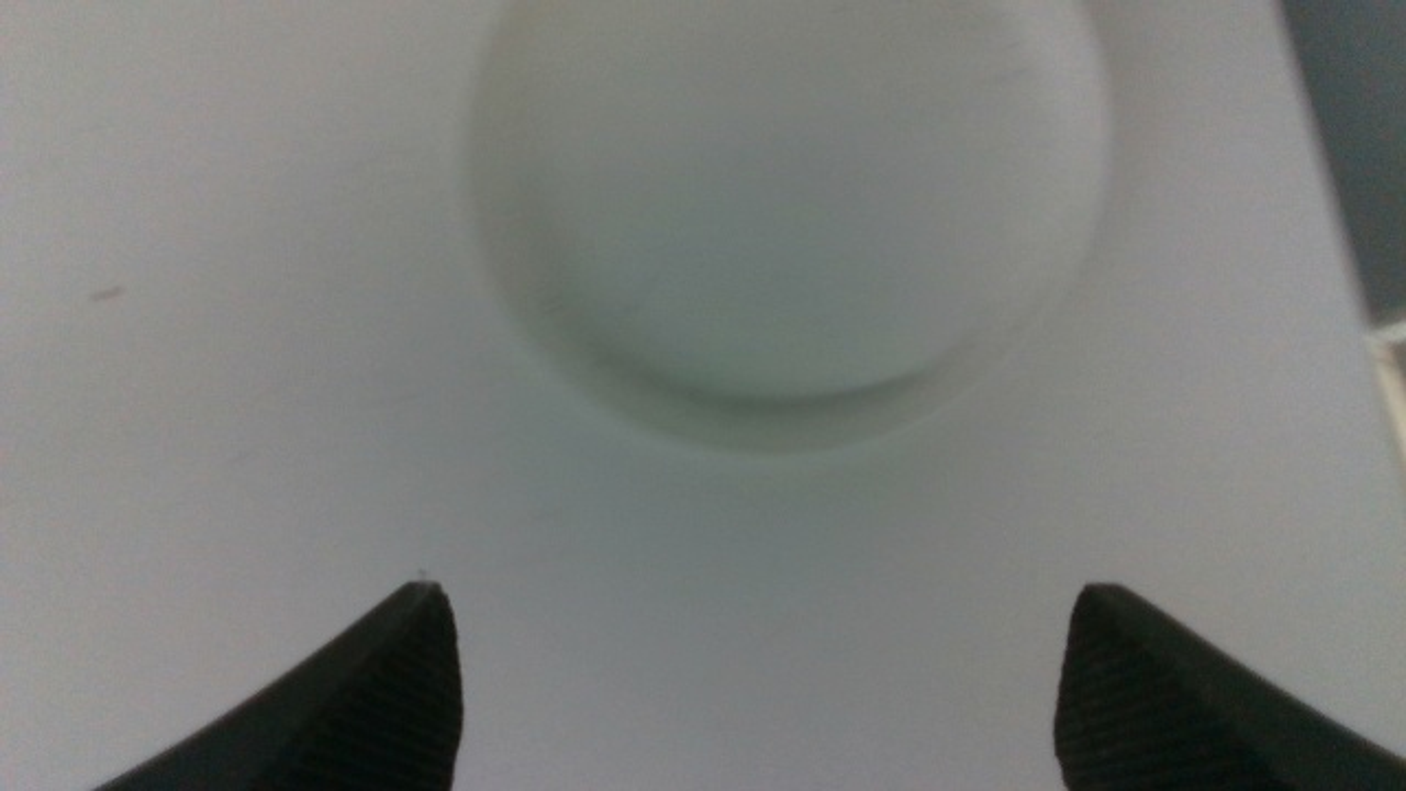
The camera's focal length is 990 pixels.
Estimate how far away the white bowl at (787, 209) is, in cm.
29.2
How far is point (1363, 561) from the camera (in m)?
0.28
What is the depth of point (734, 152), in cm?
29.7
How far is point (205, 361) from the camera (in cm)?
29.8
